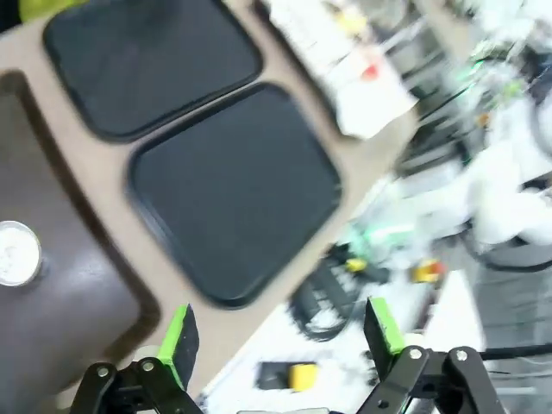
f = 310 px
Which lies at a shorter distance from the camera: the surface at x=40, y=196 or the surface at x=160, y=381? surface at x=160, y=381
How much more remote from the camera is the surface at x=214, y=400 than the surface at x=21, y=282 in mm? Leave out the unit. 323
depth check: the surface at x=412, y=115 vs the surface at x=172, y=285, which is farther surface at x=412, y=115
What's the depth of the surface at x=367, y=212 in this frame in mm? Leave out the unit. 860
I'd like to know the distance between the surface at x=172, y=285 and the surface at x=367, y=212. (in mm) Leave out the unit. 633
